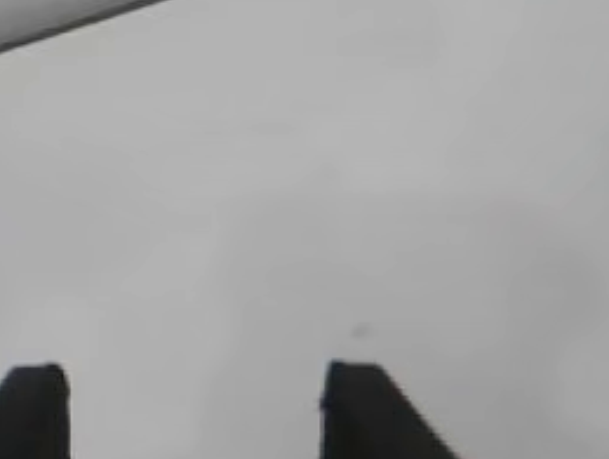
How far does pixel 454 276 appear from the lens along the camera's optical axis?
0.323m

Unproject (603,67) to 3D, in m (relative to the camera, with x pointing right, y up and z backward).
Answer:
(0.088, 0.048, -0.368)

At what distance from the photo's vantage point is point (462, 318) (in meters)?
0.319

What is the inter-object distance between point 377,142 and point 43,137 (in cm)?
9.1

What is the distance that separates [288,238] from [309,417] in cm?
4.6

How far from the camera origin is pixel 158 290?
0.966ft

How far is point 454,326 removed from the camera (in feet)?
1.040

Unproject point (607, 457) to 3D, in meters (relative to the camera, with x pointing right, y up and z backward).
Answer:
(0.075, -0.057, -0.316)

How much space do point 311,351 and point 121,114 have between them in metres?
0.078

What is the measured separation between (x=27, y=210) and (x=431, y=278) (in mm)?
106

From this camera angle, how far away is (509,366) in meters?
0.318

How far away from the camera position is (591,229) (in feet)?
1.125

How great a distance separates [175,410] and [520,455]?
3.44 inches

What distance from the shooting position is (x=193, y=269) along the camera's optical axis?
0.983 feet

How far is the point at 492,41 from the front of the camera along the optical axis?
0.359 meters

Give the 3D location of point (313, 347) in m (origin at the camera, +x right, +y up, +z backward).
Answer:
(0.002, -0.029, -0.302)

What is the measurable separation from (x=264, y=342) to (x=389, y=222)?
0.164 ft

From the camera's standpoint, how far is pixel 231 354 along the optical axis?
0.966ft
